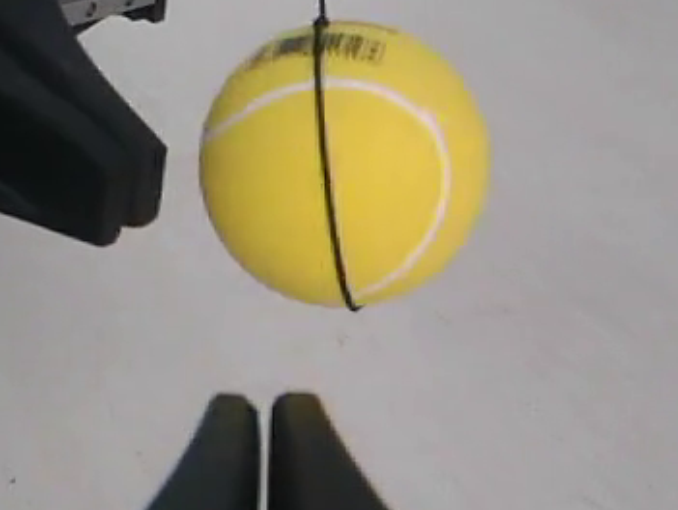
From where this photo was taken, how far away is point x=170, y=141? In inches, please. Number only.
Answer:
19.7
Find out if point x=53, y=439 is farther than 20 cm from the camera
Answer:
yes
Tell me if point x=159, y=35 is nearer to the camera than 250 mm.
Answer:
no
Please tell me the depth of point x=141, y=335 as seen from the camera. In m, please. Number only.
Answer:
0.369
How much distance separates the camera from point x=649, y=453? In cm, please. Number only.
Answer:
31.5
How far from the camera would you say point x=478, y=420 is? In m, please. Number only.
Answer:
0.329
